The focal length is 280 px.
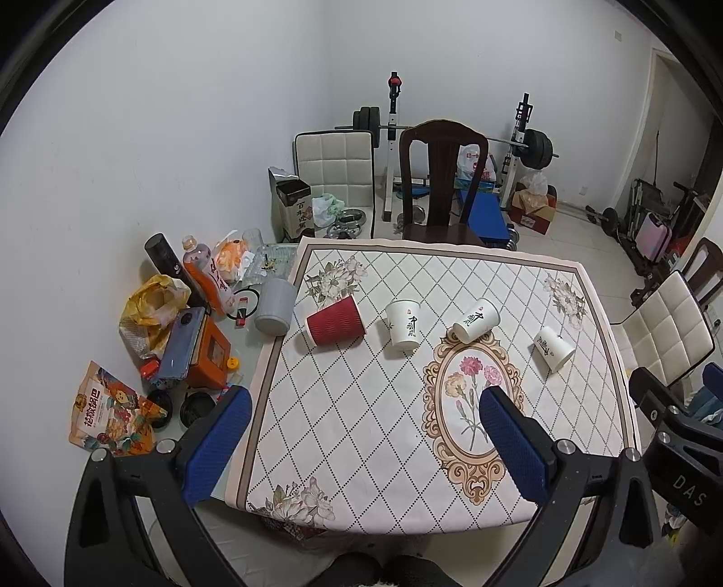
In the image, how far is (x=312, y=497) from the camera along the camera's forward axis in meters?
0.39

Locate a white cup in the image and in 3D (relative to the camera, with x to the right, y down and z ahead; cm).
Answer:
[403,325], at (7.7, 3.8, 53.4)

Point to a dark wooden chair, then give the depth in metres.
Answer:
(441, 181), 1.181 metres

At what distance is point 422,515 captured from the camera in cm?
36.2

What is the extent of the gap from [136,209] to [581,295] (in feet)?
3.81

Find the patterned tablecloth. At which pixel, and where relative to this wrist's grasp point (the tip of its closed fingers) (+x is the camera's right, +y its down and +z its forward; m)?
(362, 429), offset (-0.003, 0.188, 0.337)

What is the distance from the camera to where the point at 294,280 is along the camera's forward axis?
0.70 m

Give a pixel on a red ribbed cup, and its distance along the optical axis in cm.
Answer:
(335, 321), 53.2 cm

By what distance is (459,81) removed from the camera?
1.50 m

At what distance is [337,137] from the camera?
1.20m

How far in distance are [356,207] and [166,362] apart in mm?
1243

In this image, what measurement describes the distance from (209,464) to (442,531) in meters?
0.46

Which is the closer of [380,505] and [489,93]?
[380,505]

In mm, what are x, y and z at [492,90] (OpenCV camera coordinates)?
(1005, -1690, 1500)

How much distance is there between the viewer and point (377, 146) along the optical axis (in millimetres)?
1837

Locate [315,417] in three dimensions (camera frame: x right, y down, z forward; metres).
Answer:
(-0.091, 0.208, 0.483)

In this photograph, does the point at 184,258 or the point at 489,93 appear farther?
the point at 489,93

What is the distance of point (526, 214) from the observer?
191.3 cm

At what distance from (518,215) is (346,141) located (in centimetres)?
157.8

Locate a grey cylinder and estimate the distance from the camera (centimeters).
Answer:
[274,306], 55.9 centimeters

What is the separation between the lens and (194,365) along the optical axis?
42.6cm
